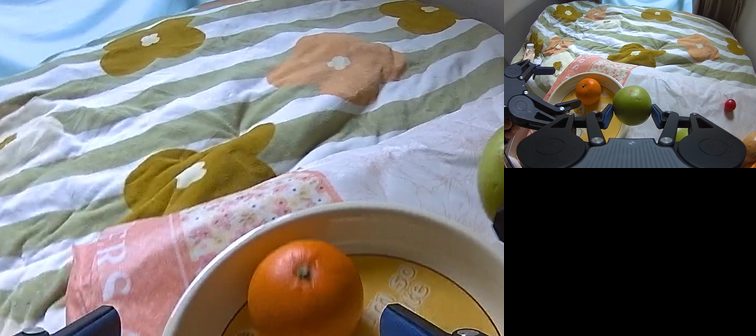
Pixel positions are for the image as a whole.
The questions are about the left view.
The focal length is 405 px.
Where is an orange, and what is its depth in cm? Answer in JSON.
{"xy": [306, 297], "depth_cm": 17.8}
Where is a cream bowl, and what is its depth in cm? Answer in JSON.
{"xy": [366, 221], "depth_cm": 22.4}
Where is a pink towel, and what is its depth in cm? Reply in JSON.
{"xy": [128, 269], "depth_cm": 24.7}
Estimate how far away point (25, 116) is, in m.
0.778
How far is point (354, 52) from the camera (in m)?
0.777
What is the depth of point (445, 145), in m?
0.298
